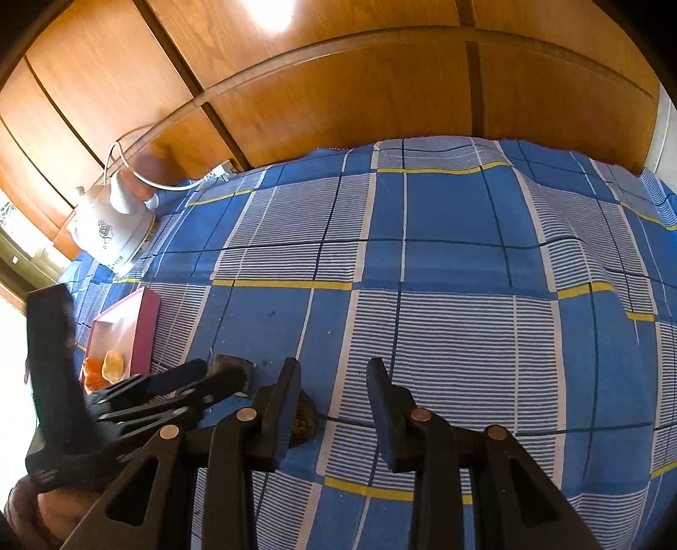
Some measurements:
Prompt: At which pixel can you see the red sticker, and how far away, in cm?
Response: This photo doesn't show any red sticker.

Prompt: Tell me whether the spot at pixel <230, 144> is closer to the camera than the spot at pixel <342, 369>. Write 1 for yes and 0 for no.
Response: 0

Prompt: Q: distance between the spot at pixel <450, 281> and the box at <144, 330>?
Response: 33.2cm

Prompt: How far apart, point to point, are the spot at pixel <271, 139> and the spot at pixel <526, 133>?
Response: 39.8cm

